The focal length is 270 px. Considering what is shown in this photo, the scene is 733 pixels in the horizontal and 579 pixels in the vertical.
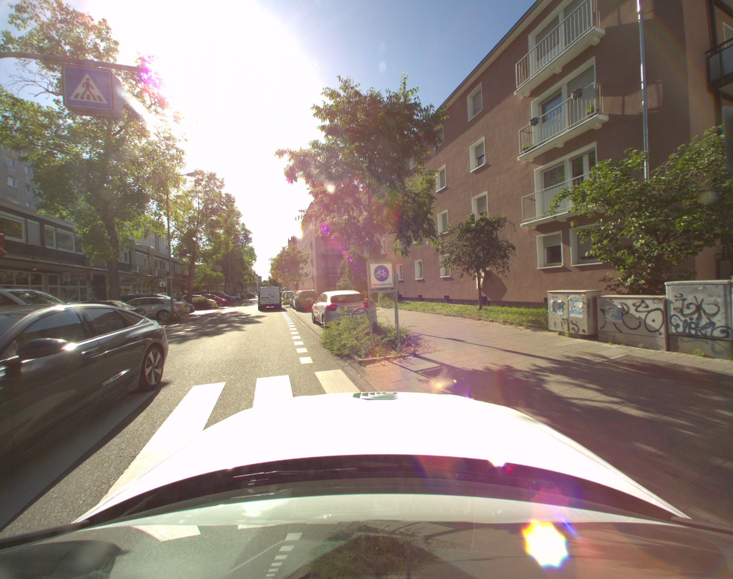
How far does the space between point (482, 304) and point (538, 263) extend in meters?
4.04

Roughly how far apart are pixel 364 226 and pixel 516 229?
271 inches

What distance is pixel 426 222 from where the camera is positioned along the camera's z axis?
29.8 ft

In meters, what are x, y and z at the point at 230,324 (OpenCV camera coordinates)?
(-6.54, 1.70, 12.76)

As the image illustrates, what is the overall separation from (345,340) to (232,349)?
3093mm

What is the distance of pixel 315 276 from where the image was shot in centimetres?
4538

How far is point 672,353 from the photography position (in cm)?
498

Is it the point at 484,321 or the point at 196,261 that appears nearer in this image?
the point at 484,321

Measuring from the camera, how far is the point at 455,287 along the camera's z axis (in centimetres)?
1682

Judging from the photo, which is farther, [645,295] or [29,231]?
[29,231]

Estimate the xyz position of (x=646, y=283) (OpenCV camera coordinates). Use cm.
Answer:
(659, -9, 657)

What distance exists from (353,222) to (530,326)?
20.2 feet

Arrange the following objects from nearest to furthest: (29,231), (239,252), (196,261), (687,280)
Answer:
(687,280) < (29,231) < (196,261) < (239,252)

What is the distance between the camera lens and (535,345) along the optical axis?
602 cm

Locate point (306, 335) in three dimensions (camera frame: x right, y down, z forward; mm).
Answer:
(-2207, 1584, 9340)

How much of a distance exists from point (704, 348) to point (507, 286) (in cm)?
849

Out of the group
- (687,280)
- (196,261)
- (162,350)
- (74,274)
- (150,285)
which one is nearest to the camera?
(162,350)

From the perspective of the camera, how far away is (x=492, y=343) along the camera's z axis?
6.46 metres

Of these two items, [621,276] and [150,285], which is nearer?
[621,276]

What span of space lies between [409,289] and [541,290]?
11469 millimetres

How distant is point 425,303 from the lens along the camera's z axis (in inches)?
701

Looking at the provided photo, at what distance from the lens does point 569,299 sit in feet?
22.1

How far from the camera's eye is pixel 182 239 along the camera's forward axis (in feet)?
87.0
